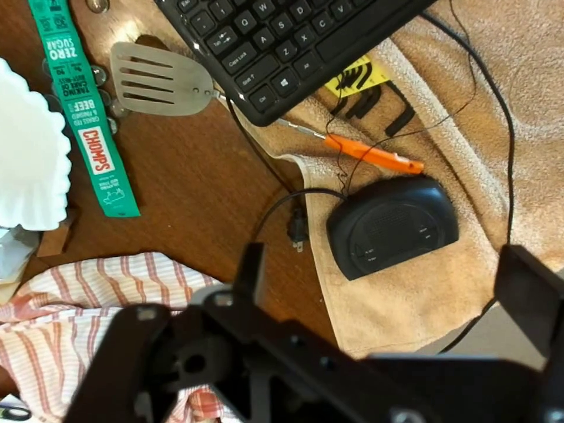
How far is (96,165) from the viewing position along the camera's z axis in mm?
427

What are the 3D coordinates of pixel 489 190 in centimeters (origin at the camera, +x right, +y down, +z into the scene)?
(22.0, -2.2, 45.1)

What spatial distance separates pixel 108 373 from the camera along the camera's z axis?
0.088m

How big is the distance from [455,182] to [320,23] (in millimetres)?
217

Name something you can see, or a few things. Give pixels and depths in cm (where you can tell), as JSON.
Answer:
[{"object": "plug", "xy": [298, 228], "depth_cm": 47.1}, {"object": "thin cord", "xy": [311, 191]}, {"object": "orange handle", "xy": [376, 153], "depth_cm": 42.5}, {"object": "tabletop", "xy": [194, 200], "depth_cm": 47.2}, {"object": "black box", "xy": [393, 228], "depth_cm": 44.3}]

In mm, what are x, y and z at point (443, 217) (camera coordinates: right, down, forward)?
(167, 6, 441)

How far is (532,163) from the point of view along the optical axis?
467 mm

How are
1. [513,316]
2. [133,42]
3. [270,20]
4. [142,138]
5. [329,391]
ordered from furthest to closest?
[142,138] → [133,42] → [270,20] → [513,316] → [329,391]

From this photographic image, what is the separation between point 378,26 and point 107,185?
29.7 cm

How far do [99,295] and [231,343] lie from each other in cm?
45.1

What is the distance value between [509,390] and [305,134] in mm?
373

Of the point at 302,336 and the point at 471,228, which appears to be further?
the point at 471,228

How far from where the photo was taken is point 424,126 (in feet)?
1.439

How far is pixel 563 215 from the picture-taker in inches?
19.52

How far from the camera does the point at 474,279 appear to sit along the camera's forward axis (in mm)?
517

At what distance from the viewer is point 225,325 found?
105mm

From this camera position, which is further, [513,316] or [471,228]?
[471,228]

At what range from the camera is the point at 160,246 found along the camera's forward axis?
19.52 inches
